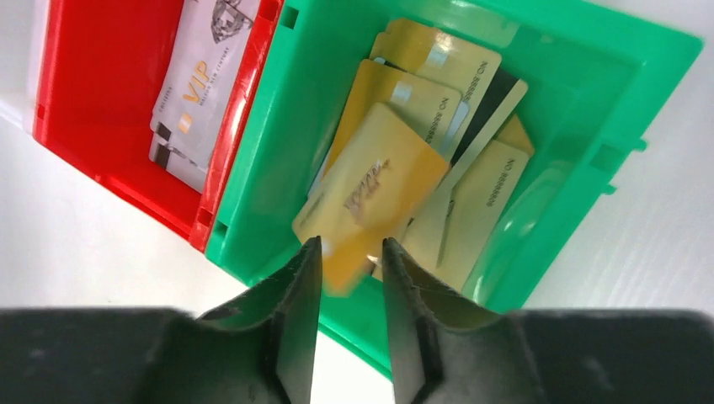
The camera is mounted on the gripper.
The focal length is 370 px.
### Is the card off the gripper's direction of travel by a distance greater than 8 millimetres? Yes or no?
yes

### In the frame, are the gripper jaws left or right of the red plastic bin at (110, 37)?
right

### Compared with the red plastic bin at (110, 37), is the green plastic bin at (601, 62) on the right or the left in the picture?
right

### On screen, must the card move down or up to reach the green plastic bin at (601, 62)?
up

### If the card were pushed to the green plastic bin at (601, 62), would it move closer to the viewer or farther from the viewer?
closer

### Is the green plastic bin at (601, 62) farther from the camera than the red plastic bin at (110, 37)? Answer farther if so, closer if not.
closer

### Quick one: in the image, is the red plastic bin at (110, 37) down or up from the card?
up

